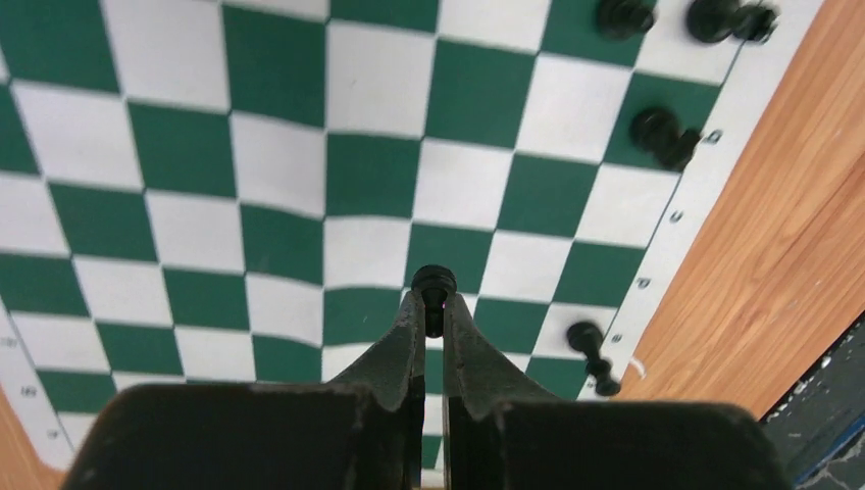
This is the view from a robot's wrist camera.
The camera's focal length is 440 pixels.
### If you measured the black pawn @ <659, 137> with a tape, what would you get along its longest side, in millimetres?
I'd put the black pawn @ <659, 137> at 26 millimetres.

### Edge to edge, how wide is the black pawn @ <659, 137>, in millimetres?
I'd say 16 millimetres.

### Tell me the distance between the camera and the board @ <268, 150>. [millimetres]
Around 171 millimetres.

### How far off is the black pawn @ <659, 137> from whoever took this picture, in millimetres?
Roughly 162 millimetres from the viewpoint.

